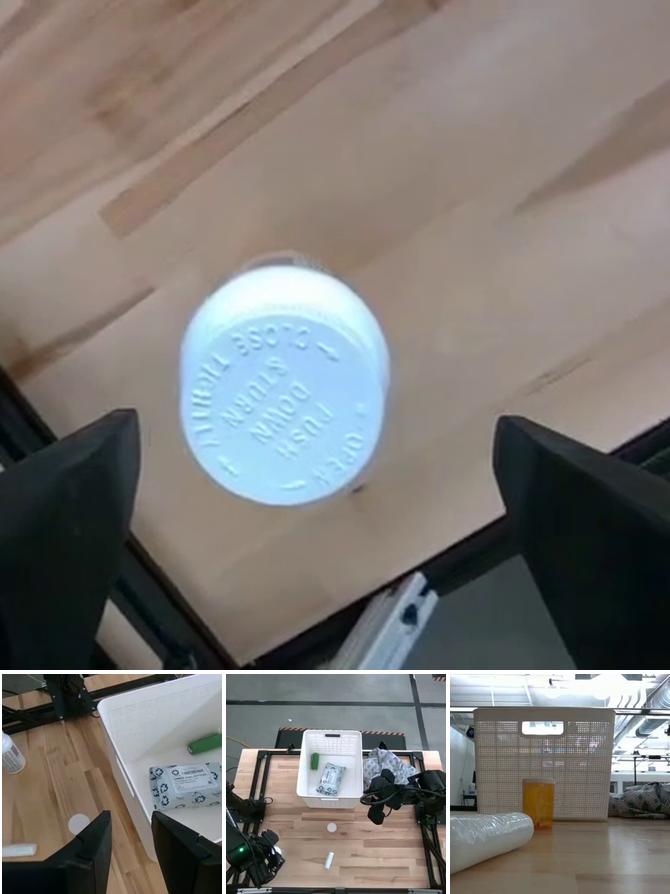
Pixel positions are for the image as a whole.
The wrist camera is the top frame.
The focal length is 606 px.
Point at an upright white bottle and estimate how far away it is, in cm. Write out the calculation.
Position in the image: (283, 410)
Opposite edges: (181, 385), (387, 385)
Apparent size = 387 - 181 = 206 px
Physical size ≈ 5.1 cm
Depth = focal length · physical size / apparent size = 606 · 5.1 / 206 = 15.0 cm
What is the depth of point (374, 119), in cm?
25.9
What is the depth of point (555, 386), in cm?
28.1
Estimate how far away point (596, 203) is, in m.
0.263
